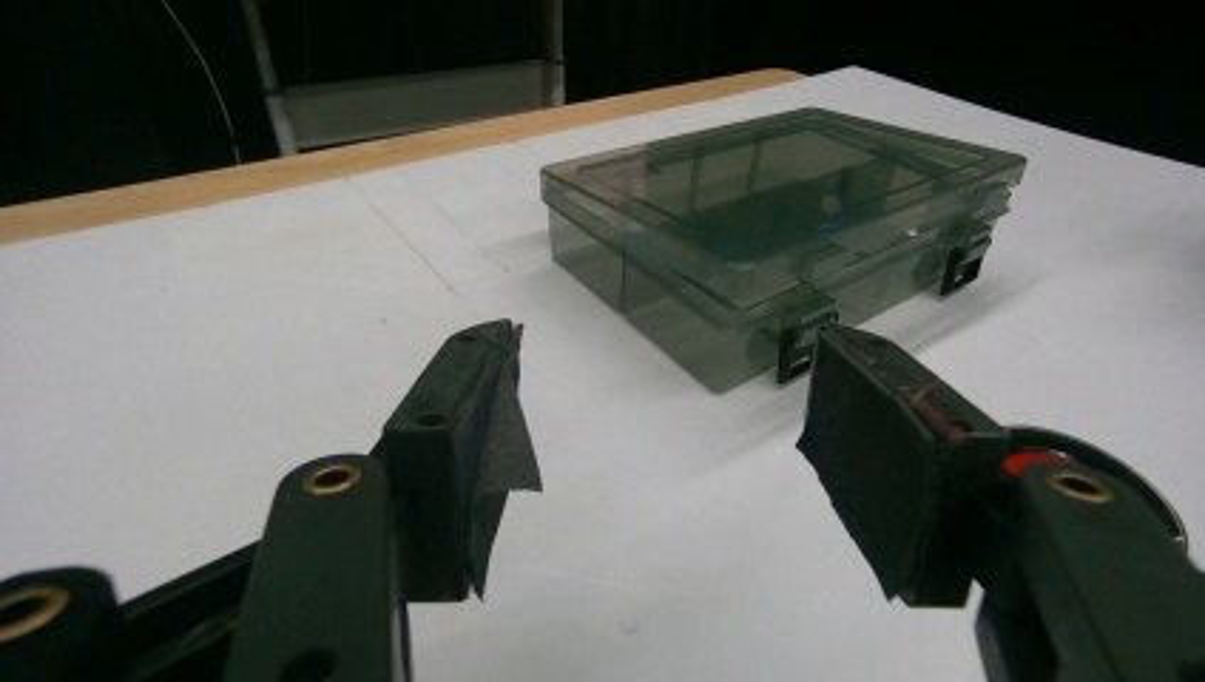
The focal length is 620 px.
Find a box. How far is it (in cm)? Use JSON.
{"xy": [697, 254], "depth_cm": 21.7}
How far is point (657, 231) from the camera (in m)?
0.231
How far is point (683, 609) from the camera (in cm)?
16.9
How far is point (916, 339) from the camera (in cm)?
27.4
